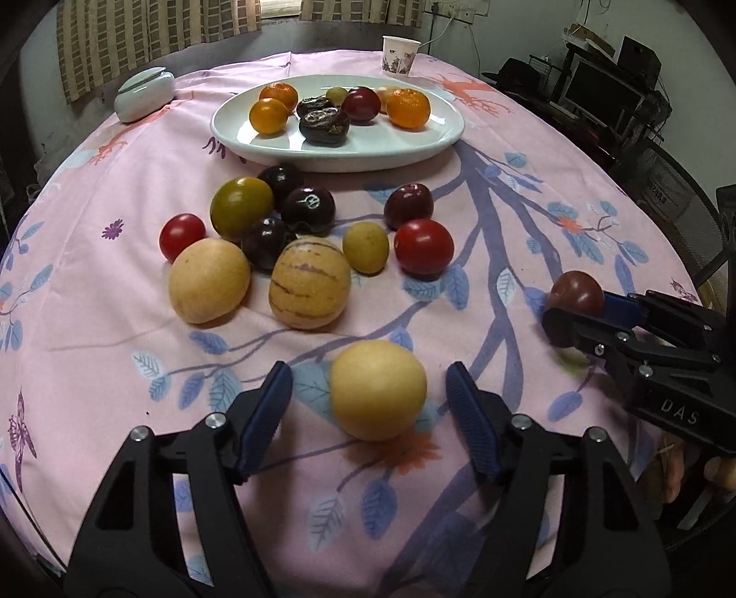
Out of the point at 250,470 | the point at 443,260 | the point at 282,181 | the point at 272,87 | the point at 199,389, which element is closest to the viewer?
the point at 250,470

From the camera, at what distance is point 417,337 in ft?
0.441

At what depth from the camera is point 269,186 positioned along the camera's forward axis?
0.158m

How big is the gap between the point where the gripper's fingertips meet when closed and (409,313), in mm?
34

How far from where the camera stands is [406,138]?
0.247 meters

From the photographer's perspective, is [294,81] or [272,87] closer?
[272,87]

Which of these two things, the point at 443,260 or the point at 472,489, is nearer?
the point at 472,489

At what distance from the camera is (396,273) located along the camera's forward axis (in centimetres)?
15.7

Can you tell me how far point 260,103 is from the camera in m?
0.209

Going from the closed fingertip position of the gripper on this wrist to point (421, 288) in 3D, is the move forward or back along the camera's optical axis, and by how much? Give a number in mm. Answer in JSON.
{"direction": "forward", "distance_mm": 22}

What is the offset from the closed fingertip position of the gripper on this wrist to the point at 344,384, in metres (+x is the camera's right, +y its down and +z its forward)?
(-0.008, -0.004, -0.038)

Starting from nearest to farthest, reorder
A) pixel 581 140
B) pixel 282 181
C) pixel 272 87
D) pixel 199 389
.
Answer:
pixel 199 389, pixel 282 181, pixel 272 87, pixel 581 140

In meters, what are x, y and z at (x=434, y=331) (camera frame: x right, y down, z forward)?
(0.033, 0.019, 0.137)

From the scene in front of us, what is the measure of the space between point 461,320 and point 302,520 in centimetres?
12.0

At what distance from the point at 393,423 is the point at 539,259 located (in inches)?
6.20

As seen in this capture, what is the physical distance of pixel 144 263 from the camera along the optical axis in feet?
0.480

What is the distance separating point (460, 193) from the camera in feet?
0.693

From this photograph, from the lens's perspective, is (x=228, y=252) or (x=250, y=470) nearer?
(x=250, y=470)

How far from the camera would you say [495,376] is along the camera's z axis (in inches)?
4.83

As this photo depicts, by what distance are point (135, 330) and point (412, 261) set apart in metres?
0.162

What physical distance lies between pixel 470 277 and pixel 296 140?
7.70 inches

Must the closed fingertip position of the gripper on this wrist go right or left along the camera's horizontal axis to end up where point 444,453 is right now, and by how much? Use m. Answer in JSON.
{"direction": "right", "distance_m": 0.031}

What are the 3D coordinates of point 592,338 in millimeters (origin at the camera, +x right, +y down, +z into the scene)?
(106, 22, 101)

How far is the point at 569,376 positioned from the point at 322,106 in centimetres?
30.5

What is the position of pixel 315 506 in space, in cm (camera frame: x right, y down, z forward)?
(-1.9, 7.8, 8.0)

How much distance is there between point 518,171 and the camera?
0.243 metres
